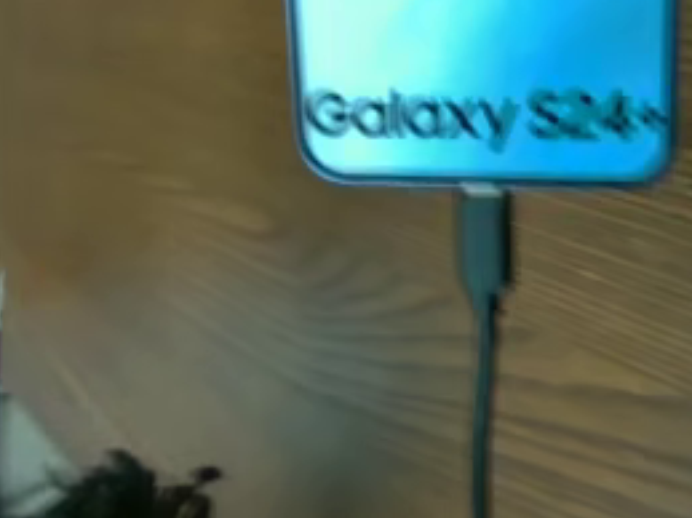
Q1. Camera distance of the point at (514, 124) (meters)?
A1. 0.161m or so.

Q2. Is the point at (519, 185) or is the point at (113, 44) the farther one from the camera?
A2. The point at (113, 44), by depth.

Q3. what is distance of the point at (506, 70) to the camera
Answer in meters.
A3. Maybe 0.159m.

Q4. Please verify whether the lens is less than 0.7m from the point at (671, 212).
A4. yes

